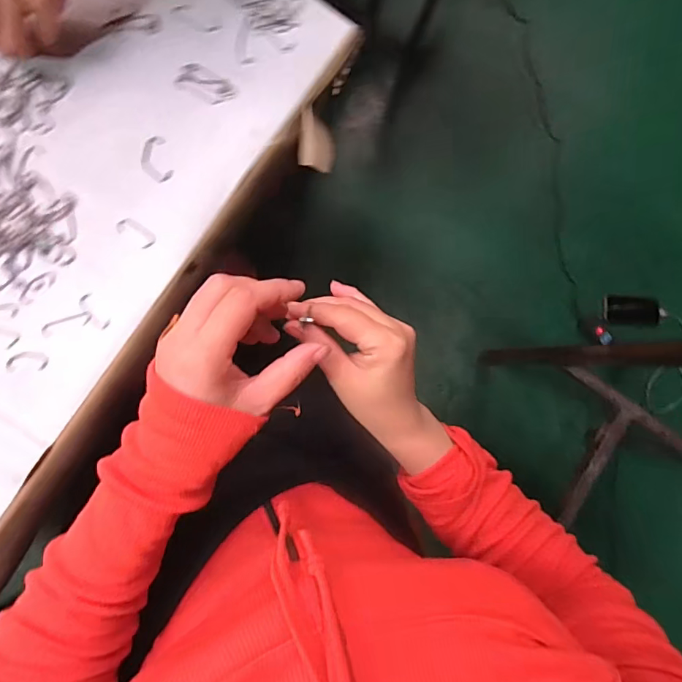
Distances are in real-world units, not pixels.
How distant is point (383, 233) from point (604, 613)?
1.038 m

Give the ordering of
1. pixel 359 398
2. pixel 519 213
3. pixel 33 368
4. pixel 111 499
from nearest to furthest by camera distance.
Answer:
pixel 111 499 → pixel 359 398 → pixel 33 368 → pixel 519 213

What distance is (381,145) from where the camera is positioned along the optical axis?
3.894 feet

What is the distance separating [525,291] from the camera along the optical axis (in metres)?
1.259

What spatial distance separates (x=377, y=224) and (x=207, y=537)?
1003 mm

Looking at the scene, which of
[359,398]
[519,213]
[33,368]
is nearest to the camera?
[359,398]

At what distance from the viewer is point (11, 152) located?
15.10 inches

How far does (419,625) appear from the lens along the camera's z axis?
0.208 meters

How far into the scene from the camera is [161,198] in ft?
1.310

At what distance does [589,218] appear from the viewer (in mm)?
1313

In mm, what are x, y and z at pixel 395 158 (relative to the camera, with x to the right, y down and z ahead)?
(144, -489, 1206)

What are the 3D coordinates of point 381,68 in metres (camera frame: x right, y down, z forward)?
(0.117, -0.795, 1.306)

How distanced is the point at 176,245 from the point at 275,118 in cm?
15.0

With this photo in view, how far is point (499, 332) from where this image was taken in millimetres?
1247

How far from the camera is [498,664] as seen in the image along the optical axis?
201mm

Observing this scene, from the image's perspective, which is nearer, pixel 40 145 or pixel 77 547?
pixel 77 547

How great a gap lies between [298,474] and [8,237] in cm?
32.6

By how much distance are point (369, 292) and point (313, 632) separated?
3.426ft

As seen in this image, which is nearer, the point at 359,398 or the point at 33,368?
the point at 359,398

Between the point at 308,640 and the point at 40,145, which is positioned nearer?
the point at 308,640

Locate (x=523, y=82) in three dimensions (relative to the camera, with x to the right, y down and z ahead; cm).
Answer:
(50.3, -71.5, 125.3)

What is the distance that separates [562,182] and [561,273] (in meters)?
0.251

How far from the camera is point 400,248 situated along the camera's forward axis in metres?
1.242
